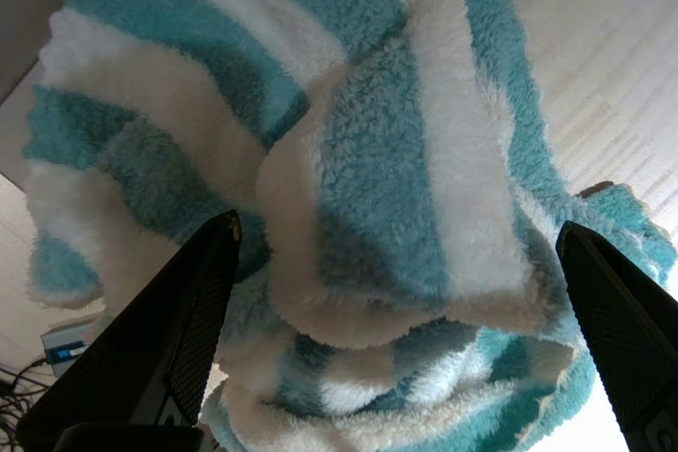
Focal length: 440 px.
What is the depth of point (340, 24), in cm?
15.5
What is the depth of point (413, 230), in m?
0.109
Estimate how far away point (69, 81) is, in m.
0.166
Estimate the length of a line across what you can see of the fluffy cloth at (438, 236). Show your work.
True size ≈ 24.6 cm
Opposite edges: (38, 236), (665, 236)
Apparent size = 665 - 38 = 627 px
